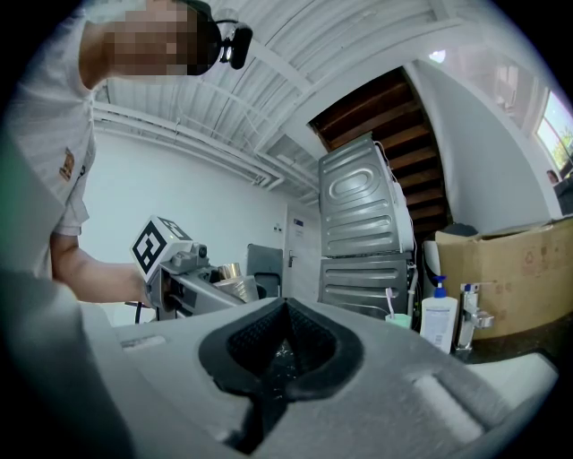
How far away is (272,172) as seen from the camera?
214.4cm

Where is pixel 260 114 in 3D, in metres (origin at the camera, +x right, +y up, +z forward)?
(-0.326, 1.348, 1.320)

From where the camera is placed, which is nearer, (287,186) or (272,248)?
(272,248)

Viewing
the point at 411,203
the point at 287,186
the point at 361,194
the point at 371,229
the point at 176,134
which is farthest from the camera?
the point at 287,186

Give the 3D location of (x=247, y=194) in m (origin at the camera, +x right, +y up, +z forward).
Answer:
(-0.695, 0.567, 2.270)

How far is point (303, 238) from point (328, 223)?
2.136 m

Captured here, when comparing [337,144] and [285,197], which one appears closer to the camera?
[337,144]

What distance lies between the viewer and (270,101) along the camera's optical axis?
1.295m

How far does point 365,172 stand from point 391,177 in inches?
7.36

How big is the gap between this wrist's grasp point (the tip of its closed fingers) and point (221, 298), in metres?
0.069

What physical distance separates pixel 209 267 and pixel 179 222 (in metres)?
1.817

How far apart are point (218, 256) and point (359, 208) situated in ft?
5.868

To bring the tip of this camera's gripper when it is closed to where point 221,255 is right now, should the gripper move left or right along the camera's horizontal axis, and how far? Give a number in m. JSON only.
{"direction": "left", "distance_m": 0.922}

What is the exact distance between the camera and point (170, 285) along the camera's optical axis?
127 mm

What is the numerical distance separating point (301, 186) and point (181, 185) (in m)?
2.144

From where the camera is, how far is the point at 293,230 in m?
2.852

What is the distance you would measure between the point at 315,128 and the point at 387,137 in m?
0.898

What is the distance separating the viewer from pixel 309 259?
3.012 m

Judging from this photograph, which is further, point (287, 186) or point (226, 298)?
point (287, 186)

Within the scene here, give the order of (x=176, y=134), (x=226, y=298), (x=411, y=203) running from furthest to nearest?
(x=411, y=203) → (x=176, y=134) → (x=226, y=298)

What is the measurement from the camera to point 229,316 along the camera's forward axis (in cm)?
6.6

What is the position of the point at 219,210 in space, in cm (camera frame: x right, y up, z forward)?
(-101.3, 25.9, 189.6)

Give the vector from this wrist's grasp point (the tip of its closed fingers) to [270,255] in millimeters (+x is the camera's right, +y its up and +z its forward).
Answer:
(-253, -393, 1975)

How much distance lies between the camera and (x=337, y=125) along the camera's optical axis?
4.507 feet

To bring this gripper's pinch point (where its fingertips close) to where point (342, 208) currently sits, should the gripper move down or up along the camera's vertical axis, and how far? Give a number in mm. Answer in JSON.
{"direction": "up", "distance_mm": 176}

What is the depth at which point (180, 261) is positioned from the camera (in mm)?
141

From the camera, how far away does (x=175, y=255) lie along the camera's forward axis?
5.59 inches
